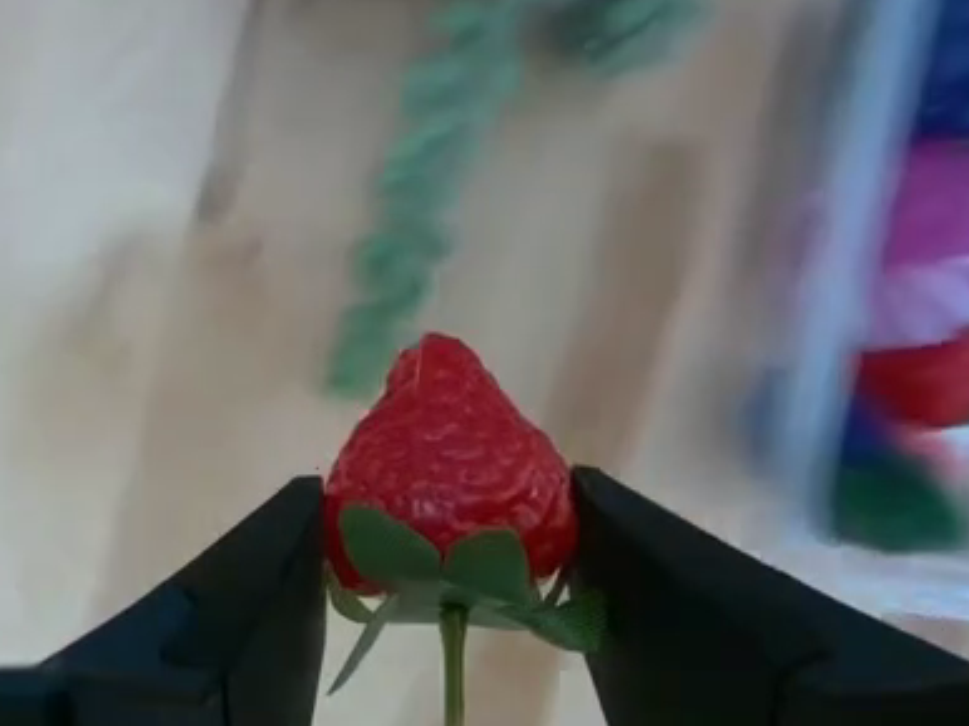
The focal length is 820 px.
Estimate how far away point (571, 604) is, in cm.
9.3
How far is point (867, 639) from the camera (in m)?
0.062
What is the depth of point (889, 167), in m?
0.168
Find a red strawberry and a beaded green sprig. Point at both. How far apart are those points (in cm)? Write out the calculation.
Red strawberry: pixel (445, 460), depth: about 9.2 cm
Beaded green sprig: pixel (613, 33), depth: about 18.3 cm
Gap in the image plane: about 9.8 cm
Depth gap = 18.3 - 9.2 = 9.1 cm
Distance = sqrt(gap in the image plane^2 + depth gap^2) = sqrt(9.8^2 + 9.1^2) = 13.4 cm
